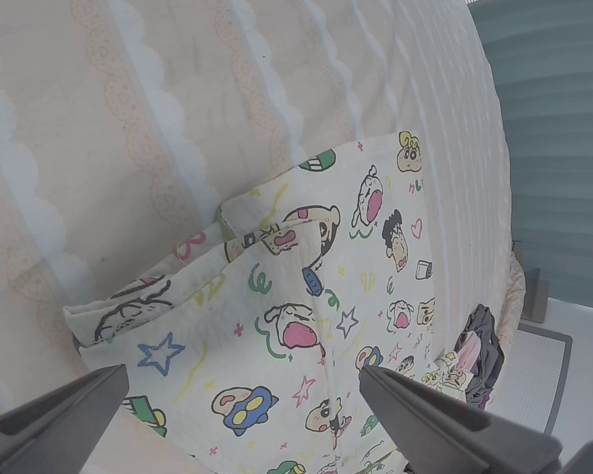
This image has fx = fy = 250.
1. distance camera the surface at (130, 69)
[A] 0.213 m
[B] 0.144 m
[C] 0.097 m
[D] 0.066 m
[C] 0.097 m
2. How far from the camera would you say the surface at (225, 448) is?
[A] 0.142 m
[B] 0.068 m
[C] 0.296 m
[A] 0.142 m
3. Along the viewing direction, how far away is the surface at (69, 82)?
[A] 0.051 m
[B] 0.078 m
[B] 0.078 m
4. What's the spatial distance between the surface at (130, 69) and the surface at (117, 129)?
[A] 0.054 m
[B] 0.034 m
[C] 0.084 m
[B] 0.034 m
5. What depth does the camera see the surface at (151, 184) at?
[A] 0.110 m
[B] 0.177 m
[A] 0.110 m
